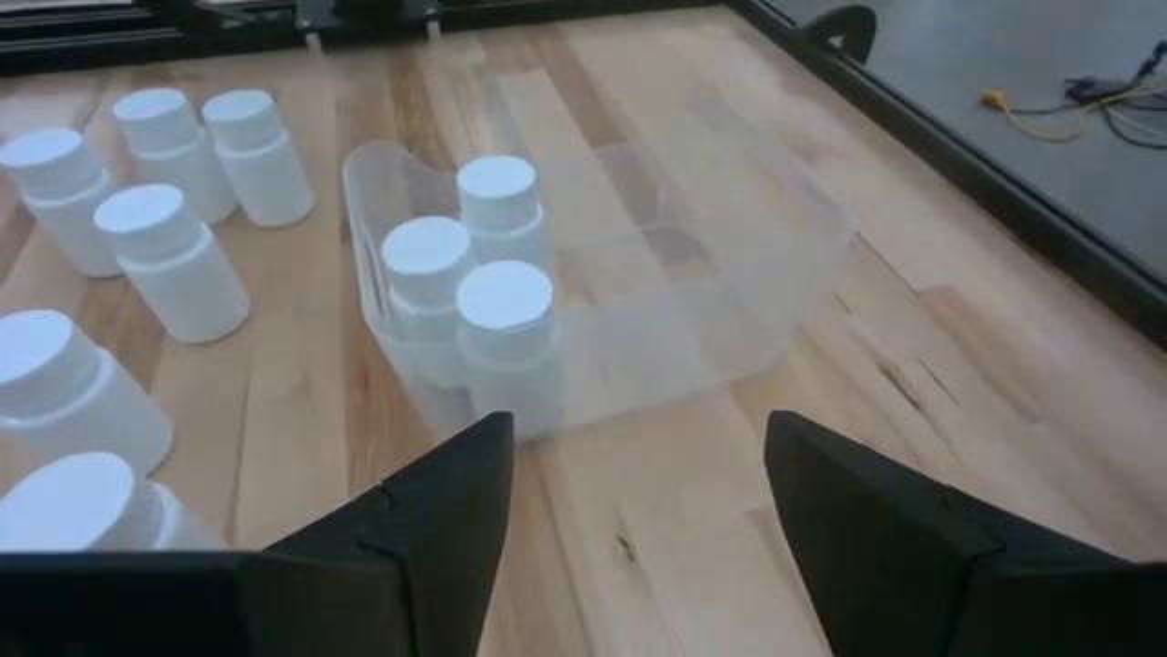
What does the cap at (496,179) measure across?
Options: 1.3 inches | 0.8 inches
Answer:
1.3 inches
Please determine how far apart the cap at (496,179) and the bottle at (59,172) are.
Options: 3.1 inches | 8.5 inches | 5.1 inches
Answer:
8.5 inches
